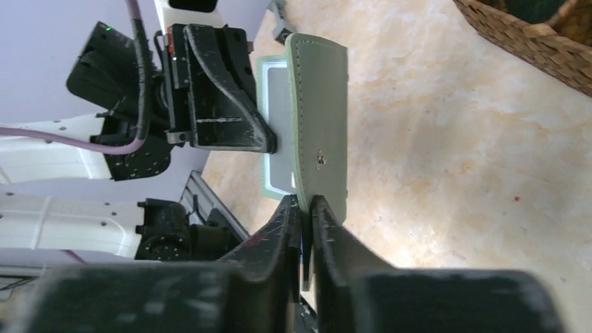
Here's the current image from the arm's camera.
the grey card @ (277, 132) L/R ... Left.
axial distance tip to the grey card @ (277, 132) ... 8.1 centimetres.
